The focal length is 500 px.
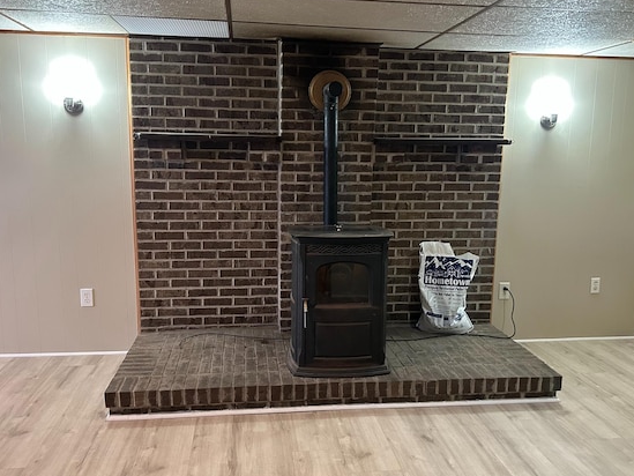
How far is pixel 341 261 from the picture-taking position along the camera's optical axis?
106 inches

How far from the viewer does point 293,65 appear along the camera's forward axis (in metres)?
2.99

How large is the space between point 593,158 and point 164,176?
9.83 feet

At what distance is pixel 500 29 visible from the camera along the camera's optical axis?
8.95ft

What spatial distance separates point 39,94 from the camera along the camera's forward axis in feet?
10.0

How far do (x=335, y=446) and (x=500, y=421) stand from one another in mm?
902

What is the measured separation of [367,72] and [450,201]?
107 cm

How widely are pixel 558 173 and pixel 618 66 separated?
84cm

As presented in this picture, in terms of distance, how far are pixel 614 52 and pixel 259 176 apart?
2.50m

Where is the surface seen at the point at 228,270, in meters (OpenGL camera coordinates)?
(-0.60, -0.22, -3.34)

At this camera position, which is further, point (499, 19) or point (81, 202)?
point (81, 202)

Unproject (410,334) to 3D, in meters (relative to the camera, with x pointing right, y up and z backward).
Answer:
(0.63, -0.65, -3.36)

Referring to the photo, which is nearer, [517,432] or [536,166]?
[517,432]

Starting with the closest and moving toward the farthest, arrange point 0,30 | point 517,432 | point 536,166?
1. point 517,432
2. point 0,30
3. point 536,166

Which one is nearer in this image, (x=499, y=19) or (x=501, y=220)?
(x=499, y=19)

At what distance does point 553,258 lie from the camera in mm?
3649

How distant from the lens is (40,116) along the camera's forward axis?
3.08m

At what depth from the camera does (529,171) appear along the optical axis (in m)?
3.52

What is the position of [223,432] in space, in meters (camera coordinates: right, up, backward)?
(-0.46, -0.96, -2.44)

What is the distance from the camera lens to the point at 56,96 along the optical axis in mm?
3069

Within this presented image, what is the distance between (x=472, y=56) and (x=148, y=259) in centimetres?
257

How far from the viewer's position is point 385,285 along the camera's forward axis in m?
2.73

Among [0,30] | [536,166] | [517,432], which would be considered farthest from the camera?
[536,166]
